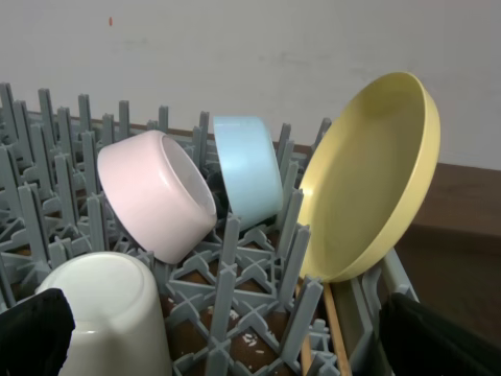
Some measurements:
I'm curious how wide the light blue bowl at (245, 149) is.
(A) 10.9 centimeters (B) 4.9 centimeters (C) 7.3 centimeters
B
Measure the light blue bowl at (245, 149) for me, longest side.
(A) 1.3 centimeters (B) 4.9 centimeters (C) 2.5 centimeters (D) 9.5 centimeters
D
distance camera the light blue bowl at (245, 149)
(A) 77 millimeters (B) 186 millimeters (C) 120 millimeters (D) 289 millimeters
D
